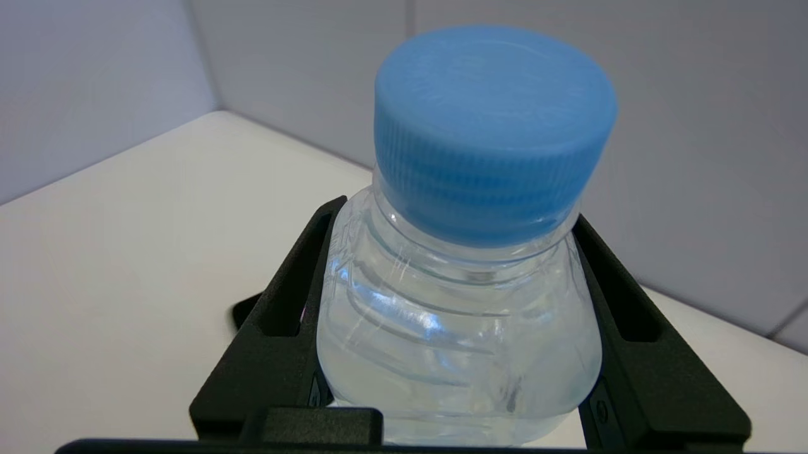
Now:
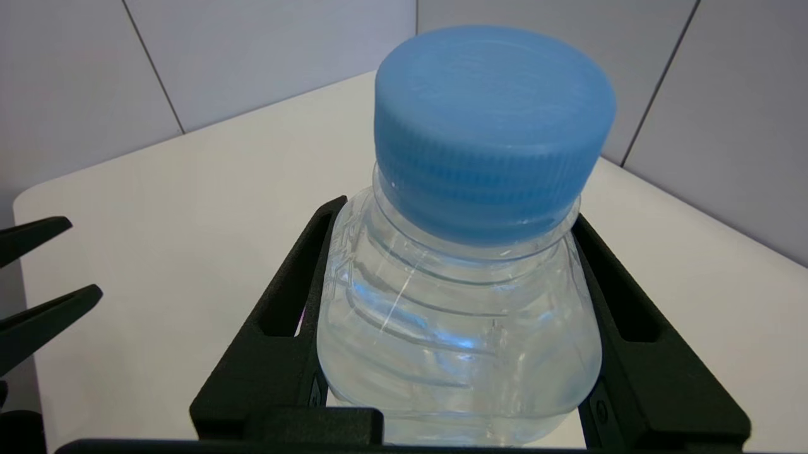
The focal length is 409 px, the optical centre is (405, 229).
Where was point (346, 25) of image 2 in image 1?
[132, 85]
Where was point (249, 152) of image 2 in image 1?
[23, 238]
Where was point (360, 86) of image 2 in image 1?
[167, 144]
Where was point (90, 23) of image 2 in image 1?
out of view
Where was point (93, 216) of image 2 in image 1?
out of view
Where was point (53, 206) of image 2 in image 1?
out of view
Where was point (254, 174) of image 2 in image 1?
[27, 264]
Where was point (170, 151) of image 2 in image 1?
out of view
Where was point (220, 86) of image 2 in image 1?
out of view
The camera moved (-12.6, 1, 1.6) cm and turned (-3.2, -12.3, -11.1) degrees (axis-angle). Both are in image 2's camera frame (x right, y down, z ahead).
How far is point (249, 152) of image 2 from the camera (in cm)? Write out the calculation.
In image 1: (23, 238)
Lens distortion: small
Corrected for the turn = (23, 238) rotated by (3.2, 12.3, 11.1) degrees = (166, 160)
Shift in x = 166 - 249 = -83 px
Pixels from centre = 166 - 405 = -239 px
Depth = (focal length · move right - pixels from centre · move ahead) / shift = (409 · (-12.6) - (-239) · 1.6) / (-83) = (-5153.4 - (-382.4)) / (-83) = -4771 / (-83) = 57.5 cm
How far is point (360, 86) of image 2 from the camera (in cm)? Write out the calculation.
In image 1: (167, 144)
Lens distortion: small
Corrected for the turn = (167, 144) rotated by (3.2, 12.3, 11.1) degrees = (290, 95)
Shift in x = 290 - 360 = -70 px
Pixels from centre = 290 - 405 = -115 px
Depth = (focal length · move right - pixels from centre · move ahead) / shift = (409 · (-12.6) - (-115) · 1.6) / (-70) = (-5153.4 - (-184)) / (-70) = -4969.4 / (-70) = 71.0 cm
